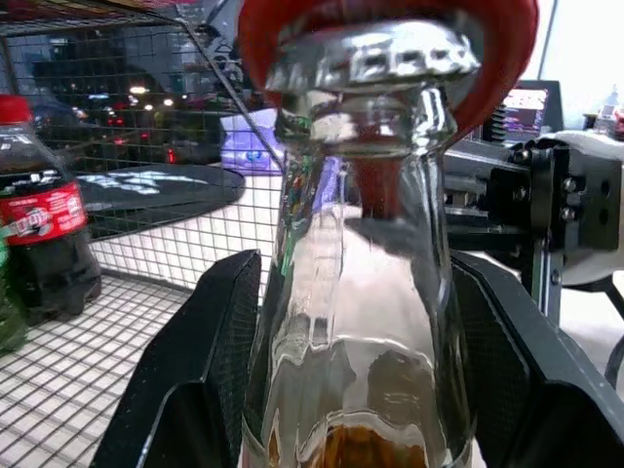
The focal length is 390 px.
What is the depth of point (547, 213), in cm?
13.7
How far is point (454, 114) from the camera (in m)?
0.075
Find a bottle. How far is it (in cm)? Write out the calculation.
Location: (53, 265)
Edges: (16, 95), (64, 317)
Size in pixels = sqrt((64 - 16)**2 + (317 - 95)**2) = 227 px
Real size ~ 15.9 cm
Distance from the camera = focal length * real size / size in pixels = 390 * 15.9 / 227 = 27.3 cm
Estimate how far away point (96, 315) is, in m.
0.296
